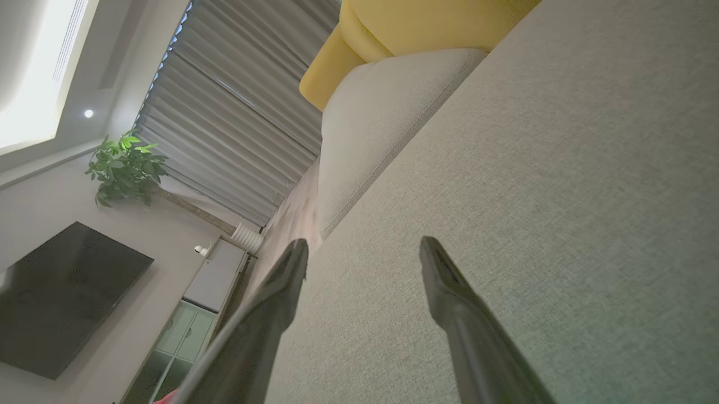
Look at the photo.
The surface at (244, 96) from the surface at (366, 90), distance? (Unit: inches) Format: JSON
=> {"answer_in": 115.4}
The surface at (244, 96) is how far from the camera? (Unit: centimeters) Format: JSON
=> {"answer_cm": 339.5}
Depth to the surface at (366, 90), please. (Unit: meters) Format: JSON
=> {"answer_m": 1.082}
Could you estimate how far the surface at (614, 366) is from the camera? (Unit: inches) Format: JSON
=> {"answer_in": 4.4}
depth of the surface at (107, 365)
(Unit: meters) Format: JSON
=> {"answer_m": 1.884}
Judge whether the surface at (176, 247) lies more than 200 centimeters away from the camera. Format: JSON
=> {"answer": true}
